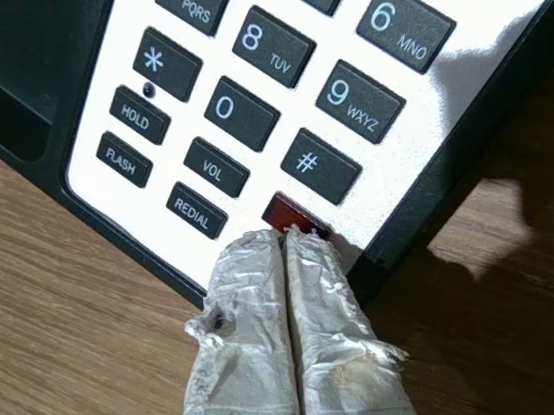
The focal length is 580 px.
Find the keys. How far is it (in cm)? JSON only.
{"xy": [245, 112], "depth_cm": 11.4}
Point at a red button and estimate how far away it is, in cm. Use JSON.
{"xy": [291, 213], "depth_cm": 11.7}
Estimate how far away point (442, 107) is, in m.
0.100
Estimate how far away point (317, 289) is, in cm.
10.2
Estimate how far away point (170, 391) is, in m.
0.184
